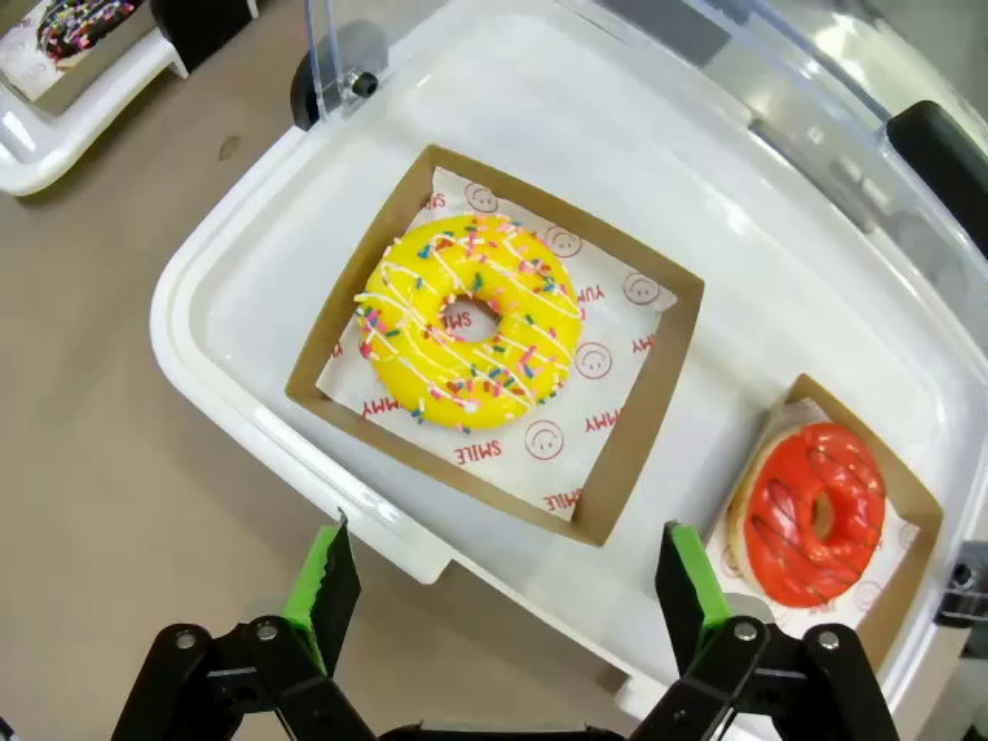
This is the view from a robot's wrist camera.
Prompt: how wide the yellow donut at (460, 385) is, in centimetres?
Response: 8.8 cm

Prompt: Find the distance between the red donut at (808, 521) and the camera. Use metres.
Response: 0.227 m

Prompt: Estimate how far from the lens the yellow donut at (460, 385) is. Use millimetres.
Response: 215 mm

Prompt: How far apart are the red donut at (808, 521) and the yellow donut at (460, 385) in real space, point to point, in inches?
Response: 6.8 in

